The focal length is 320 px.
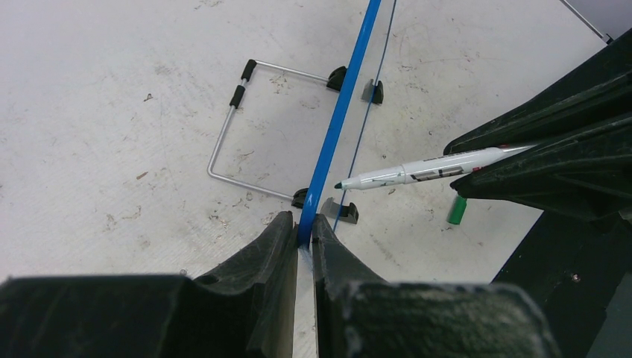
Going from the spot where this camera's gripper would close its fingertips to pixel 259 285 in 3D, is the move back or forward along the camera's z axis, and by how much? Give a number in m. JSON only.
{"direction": "back", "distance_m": 0.083}

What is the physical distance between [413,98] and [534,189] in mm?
306

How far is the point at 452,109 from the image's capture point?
0.441m

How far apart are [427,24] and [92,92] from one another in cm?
45.4

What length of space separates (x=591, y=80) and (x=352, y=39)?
13.84 inches

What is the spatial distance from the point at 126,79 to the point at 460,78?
0.435 metres

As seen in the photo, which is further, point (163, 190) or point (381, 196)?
point (381, 196)

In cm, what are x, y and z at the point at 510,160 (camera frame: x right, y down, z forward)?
(8.6, -1.0, 14.1)

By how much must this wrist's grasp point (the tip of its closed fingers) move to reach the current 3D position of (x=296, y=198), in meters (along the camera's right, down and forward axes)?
(-0.014, 0.000, 0.206)

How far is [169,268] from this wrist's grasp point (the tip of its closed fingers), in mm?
222

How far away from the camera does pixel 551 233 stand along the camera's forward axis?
41.2cm

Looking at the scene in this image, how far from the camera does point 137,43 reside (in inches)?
14.84

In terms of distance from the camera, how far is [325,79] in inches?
16.22

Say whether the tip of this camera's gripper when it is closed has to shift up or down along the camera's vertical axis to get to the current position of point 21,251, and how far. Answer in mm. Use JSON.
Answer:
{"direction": "down", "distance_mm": 46}

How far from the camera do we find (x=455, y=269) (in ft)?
1.221

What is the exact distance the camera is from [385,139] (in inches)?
15.96

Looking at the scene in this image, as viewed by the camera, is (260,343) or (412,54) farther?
(412,54)

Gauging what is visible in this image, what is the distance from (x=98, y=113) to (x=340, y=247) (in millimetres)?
356

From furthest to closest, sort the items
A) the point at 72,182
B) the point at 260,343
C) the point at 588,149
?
the point at 72,182, the point at 588,149, the point at 260,343

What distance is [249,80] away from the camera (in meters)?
0.392

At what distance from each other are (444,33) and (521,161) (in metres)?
0.419

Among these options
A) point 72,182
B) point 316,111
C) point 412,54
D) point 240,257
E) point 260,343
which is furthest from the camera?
point 412,54

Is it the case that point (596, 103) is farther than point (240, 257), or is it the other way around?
point (596, 103)

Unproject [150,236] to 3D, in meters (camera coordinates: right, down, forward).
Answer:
(-0.162, 0.052, 0.317)

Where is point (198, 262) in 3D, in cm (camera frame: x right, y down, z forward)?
(-11.5, 7.8, 31.9)

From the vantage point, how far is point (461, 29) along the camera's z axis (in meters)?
0.492

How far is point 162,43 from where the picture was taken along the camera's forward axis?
0.383m
